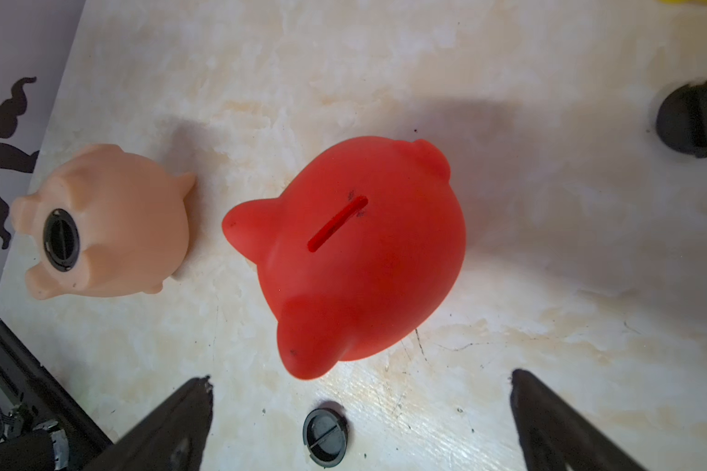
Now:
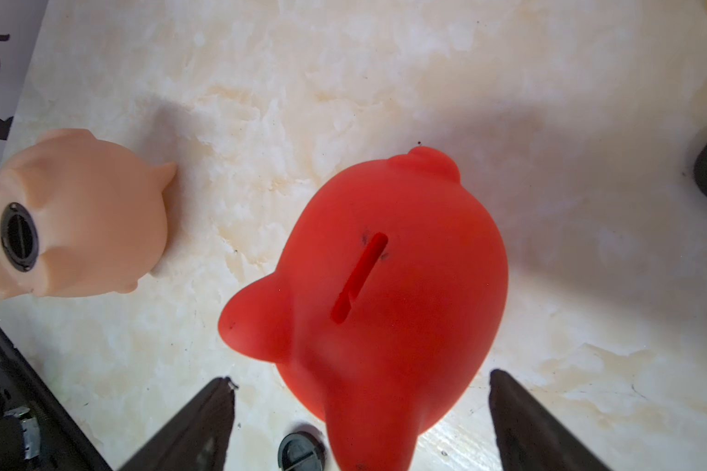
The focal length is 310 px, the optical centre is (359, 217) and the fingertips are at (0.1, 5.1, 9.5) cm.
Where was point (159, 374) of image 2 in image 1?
[184, 371]
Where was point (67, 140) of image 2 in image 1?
[101, 153]
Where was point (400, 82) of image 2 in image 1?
[395, 80]
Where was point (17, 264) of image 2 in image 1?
[59, 265]
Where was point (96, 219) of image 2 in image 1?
[129, 220]
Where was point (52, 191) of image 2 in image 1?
[92, 195]
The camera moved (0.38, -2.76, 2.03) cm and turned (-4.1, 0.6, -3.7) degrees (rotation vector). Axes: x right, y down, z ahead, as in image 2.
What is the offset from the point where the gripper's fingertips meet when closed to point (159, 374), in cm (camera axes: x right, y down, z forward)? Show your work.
Match in image 1: (184, 371)
Lens distortion: small
With the camera's turn undone = (184, 371) rotated by (4.1, -0.6, 3.7) degrees = (177, 334)
Shift in y = 334 - 374 = -40 px
Pixels from centre = 334 - 217 = 117 px
Depth = (focal length * move down - pixels from centre * move ahead) / shift = (310 * (-2.76) - 117 * 2.03) / (-40) = (-855.6 - 237.51) / (-40) = -1093.11 / (-40) = 27.3 cm
Right of the camera: about -17.7 cm
Down from the camera: about 12.9 cm
Offset = (right, down, depth) - fingertips = (-17.7, 12.9, 27.3) - (0.1, 5.1, 9.5) = (-17.8, 7.8, 17.8) cm
If I closed now, would that point be between the fingertips? no
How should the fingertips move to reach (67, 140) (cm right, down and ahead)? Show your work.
Match in image 1: (101, 153)
Lens distortion: small
With the camera's turn undone = (101, 153) rotated by (4.1, -0.6, 3.7) degrees = (96, 112)
Shift in x = 96 - 67 = 29 px
Pixels from centre = 96 - 359 = -263 px
Depth = (focal length * move right - pixels from centre * move ahead) / shift = (310 * 0.38 - (-263) * 2.03) / 29 = (117.8 - (-533.89)) / 29 = 651.69 / 29 = 22.5 cm
Right of the camera: about -21.3 cm
Down from the camera: about -5.2 cm
Offset = (right, down, depth) - fingertips = (-21.3, -5.2, 22.5) - (0.1, 5.1, 9.5) = (-21.4, -10.3, 13.0) cm
If I closed now, would that point be between the fingertips? no
